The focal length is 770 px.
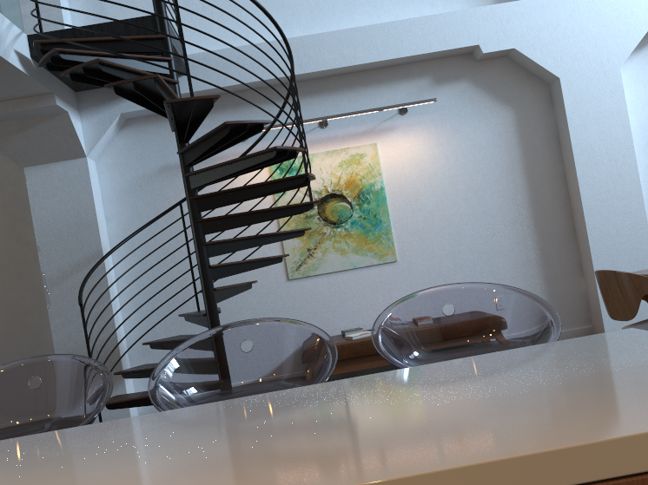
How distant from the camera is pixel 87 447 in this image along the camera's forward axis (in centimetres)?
155

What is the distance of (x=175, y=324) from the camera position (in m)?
7.59

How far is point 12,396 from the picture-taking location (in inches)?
91.1

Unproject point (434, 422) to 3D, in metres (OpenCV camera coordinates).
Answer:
(0.18, 0.29, 1.24)

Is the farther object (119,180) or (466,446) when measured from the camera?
(119,180)

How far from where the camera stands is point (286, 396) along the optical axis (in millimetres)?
1749

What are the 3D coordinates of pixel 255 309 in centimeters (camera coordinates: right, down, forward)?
(-67, 66, 762)

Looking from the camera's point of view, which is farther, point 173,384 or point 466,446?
point 173,384

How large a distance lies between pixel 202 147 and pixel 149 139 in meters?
2.06

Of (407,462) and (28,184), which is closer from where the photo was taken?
(407,462)

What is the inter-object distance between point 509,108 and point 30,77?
4487 mm

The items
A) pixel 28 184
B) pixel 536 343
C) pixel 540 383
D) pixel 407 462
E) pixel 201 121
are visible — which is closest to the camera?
pixel 407 462

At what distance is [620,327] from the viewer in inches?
291

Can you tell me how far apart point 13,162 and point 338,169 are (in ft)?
10.5

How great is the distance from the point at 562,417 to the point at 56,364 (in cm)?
169

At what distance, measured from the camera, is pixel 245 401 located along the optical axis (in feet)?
5.87

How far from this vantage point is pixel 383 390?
1609 millimetres

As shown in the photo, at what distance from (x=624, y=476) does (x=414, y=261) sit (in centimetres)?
671

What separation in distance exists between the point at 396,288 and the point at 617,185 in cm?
235

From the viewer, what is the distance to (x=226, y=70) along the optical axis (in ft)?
24.3

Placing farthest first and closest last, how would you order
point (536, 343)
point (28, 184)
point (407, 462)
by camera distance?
point (28, 184) → point (536, 343) → point (407, 462)

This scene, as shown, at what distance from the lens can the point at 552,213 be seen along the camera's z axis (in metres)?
7.72

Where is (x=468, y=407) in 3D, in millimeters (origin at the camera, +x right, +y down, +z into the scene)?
(246, 281, 1306)
